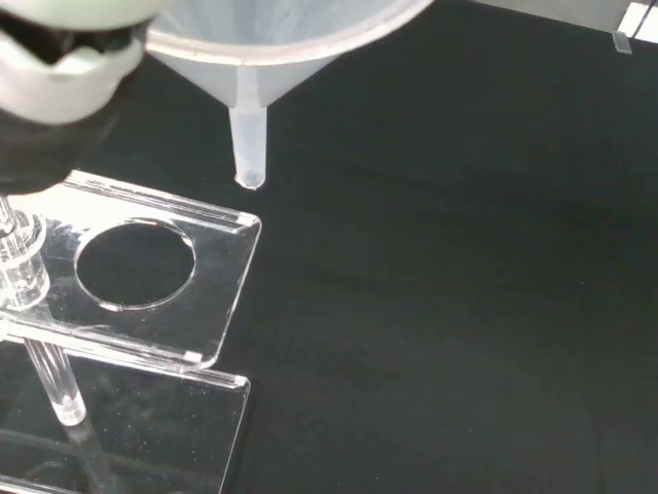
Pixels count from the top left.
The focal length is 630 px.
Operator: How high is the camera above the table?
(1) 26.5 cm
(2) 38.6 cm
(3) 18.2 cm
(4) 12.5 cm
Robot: 2
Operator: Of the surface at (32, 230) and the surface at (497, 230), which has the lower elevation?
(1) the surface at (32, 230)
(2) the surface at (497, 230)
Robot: 2
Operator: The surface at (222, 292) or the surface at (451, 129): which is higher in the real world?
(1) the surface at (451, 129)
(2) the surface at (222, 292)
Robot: 2
